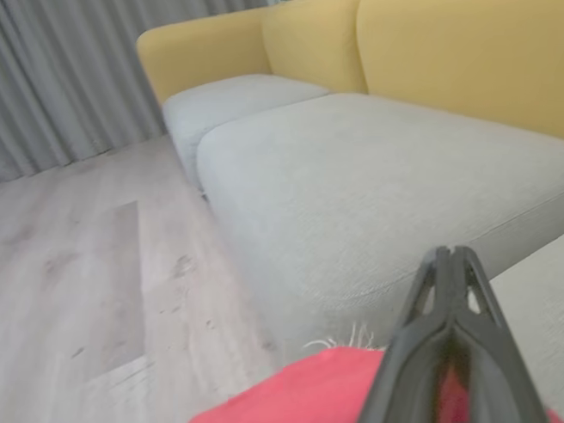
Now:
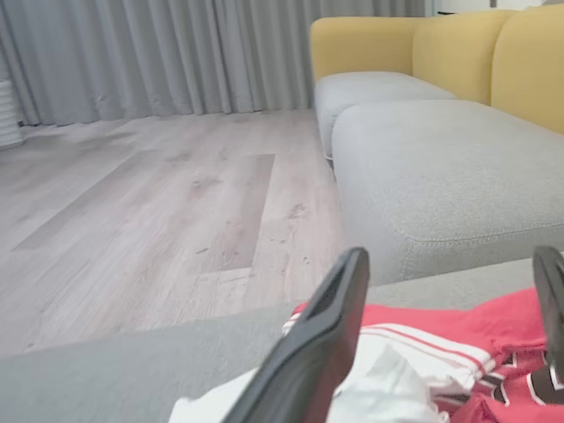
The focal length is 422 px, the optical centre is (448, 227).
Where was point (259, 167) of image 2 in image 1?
[122, 222]
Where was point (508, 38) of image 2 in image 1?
[368, 15]
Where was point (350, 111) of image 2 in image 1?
[211, 136]
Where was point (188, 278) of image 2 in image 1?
[70, 393]
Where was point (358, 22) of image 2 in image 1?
[192, 27]
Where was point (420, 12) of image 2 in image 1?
[262, 0]
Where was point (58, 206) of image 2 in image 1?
out of view
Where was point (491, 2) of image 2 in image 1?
out of view
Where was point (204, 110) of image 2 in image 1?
[35, 168]
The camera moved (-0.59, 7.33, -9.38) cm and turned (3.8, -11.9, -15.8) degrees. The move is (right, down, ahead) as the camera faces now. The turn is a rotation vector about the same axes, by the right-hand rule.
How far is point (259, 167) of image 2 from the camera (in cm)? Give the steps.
Match in image 1: (122, 222)
Lens distortion: too large to triangulate
Depth ≈ 191.9 cm
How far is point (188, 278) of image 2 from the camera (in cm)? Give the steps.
Match in image 1: (70, 393)
Lens distortion: too large to triangulate
Depth ≈ 108.1 cm
